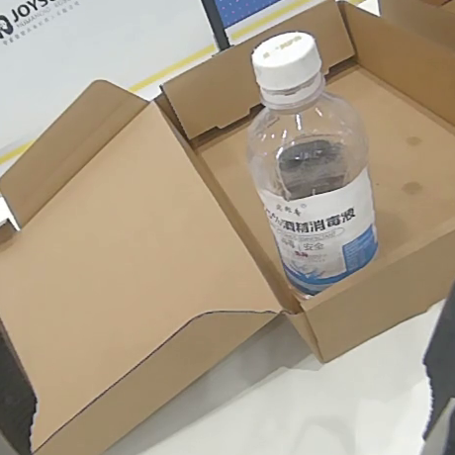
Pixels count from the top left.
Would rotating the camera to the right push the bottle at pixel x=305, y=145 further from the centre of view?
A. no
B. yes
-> A. no
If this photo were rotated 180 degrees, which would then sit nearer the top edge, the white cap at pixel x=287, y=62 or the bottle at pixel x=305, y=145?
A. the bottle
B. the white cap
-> A. the bottle
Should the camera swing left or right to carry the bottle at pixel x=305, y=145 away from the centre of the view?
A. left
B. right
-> A. left
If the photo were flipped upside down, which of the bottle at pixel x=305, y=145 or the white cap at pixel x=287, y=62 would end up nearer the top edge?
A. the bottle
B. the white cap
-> A. the bottle
